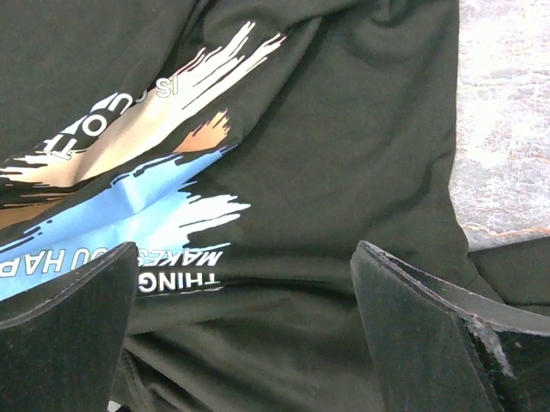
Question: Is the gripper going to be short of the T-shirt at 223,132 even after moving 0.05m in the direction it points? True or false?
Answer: True

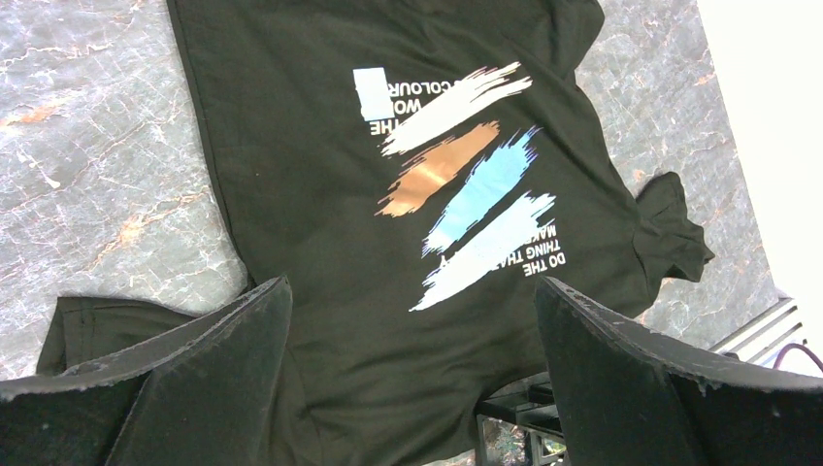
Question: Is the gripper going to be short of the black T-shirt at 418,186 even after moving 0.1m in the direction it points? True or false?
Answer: True

